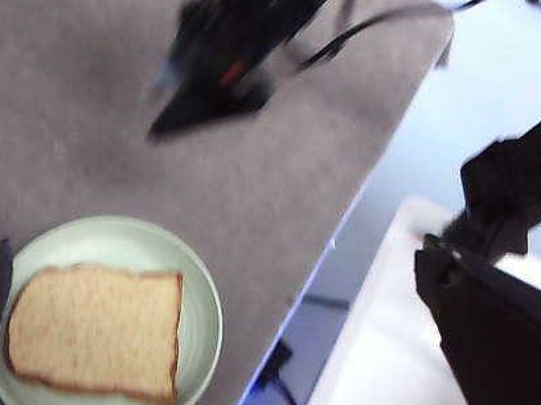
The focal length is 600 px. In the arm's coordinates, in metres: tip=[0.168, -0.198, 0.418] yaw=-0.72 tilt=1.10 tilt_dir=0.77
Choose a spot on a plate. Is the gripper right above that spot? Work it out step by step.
Plate: pixel (201, 293)
Going straight down, the gripper lands: below the image
Error right in the image ≈ 0.045 m
Error up in the image ≈ 0.198 m
Image right, in the arm's axes = (cos(yaw), sin(yaw)) = (cos(-0.72), sin(-0.72)) = (0.752, -0.659)
Image up, in the arm's axes = (-sin(yaw), cos(yaw)) = (0.659, 0.752)
Move = error right × image right + error up × image up = 0.045 × (0.752, -0.659) + 0.198 × (0.659, 0.752) = (0.164, 0.119) m
Target = tip + move = (0.168, -0.198) + (0.164, 0.119) = (0.332, -0.079) m
Distance to move = √(0.164² + 0.119²) = 0.203 m
Lined up (within 0.02 m)? 0.203 ≥ 0.02, so no
